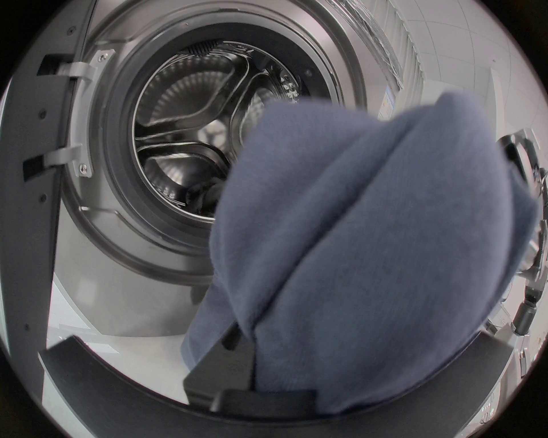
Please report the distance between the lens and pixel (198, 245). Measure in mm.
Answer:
roughly 195mm
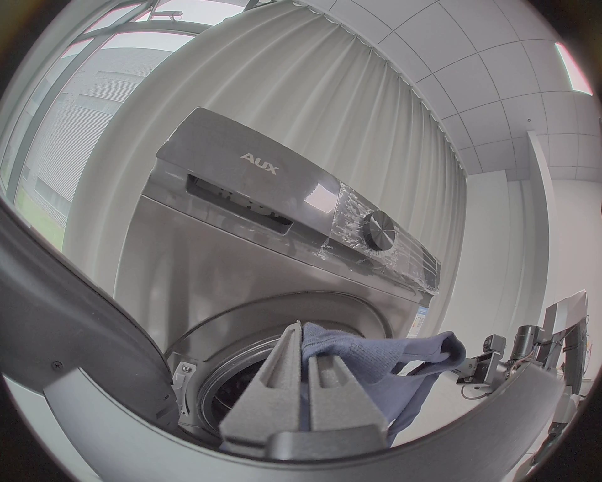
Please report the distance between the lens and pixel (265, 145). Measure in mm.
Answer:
roughly 167mm
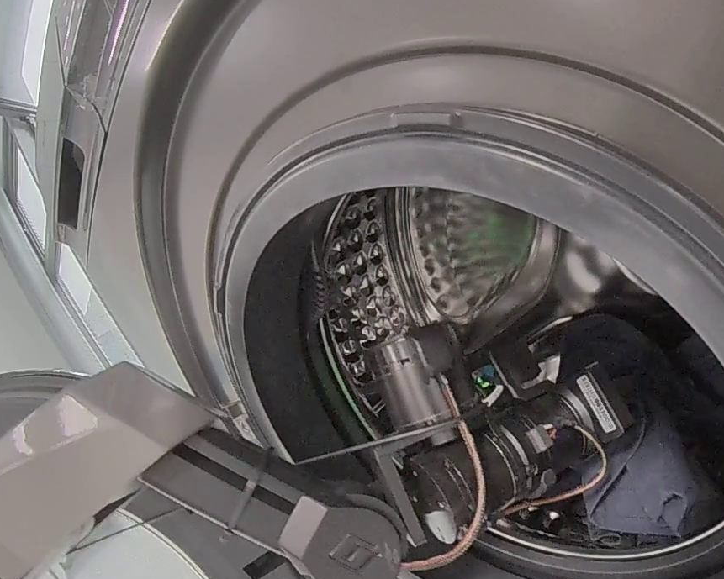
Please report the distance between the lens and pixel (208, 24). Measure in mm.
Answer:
roughly 159mm
